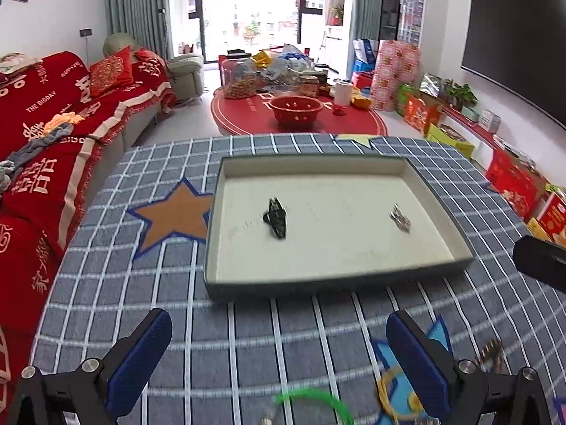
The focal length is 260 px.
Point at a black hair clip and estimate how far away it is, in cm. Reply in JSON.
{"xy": [276, 219], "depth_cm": 28.7}
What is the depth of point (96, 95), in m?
1.401
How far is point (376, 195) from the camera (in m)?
0.344
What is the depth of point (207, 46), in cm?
344.5
